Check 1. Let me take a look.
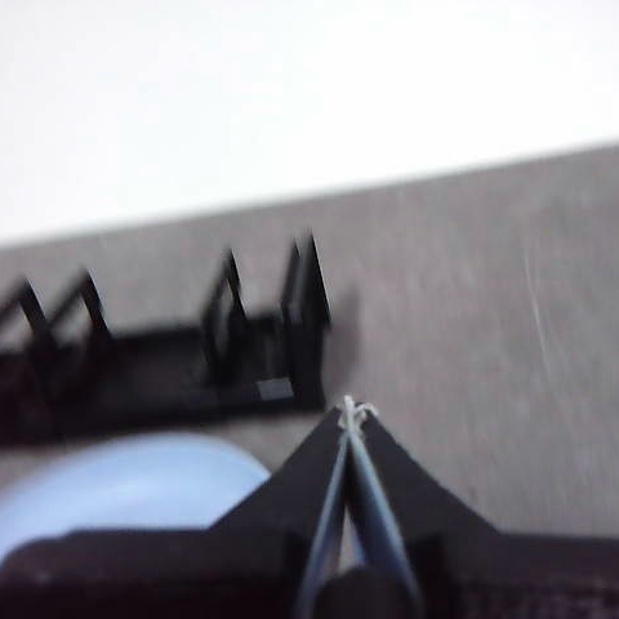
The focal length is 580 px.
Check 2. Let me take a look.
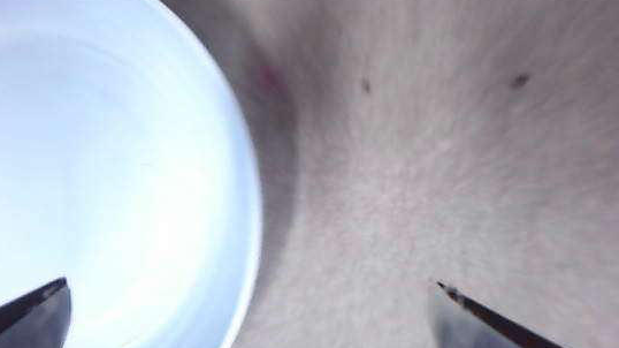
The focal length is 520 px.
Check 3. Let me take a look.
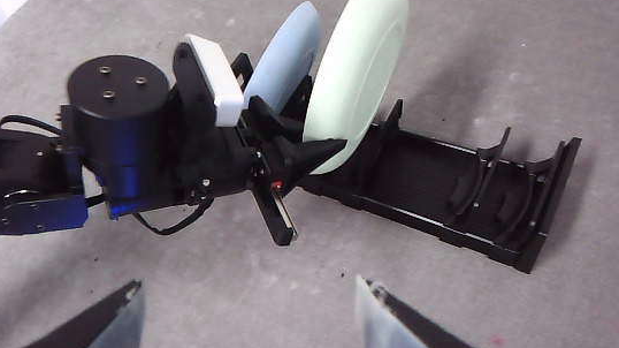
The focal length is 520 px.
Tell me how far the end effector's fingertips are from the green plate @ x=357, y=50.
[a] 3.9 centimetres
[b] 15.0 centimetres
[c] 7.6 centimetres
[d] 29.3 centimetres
[d] 29.3 centimetres
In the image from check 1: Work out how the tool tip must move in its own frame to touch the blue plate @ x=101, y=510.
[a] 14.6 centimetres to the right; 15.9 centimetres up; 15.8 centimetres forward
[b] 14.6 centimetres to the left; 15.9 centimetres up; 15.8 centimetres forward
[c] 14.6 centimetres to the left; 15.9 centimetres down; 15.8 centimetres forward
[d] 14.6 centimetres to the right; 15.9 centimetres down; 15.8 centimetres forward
[c] 14.6 centimetres to the left; 15.9 centimetres down; 15.8 centimetres forward
